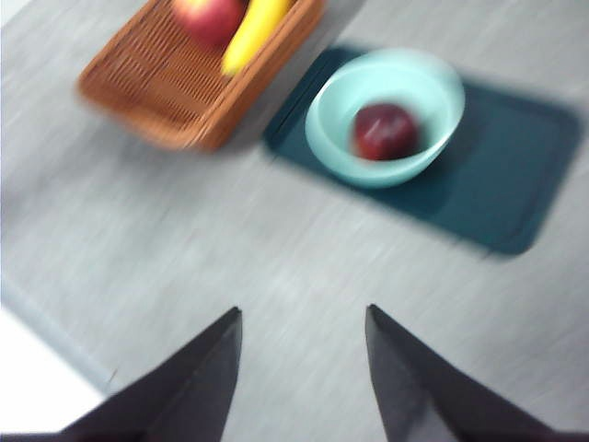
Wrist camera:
Q1. Which is the more distant of the bowl located at x=368, y=81 and the spot at pixel x=190, y=406? Tell me briefly.
A1. the bowl located at x=368, y=81

Q2. which one is more distant the spot at pixel x=50, y=45 or the spot at pixel x=198, y=282
Tell me briefly.
A2. The spot at pixel x=50, y=45 is deeper.

Q3. What's the range from the camera to the spot at pixel x=29, y=412? Tell me briefly.
A3. It's 366 millimeters away.

Q4. The spot at pixel x=546, y=274 vs the spot at pixel x=26, y=257: is the first one nearer the camera? Yes or no?
A4. yes

Q5. At what distance from the camera does the spot at pixel x=298, y=378 appear? Tell me briefly.
A5. 323 millimeters from the camera.

Q6. The spot at pixel x=198, y=282 from the bowl located at x=368, y=81, distance? Tell me briefly.
A6. They're about 243 millimeters apart.

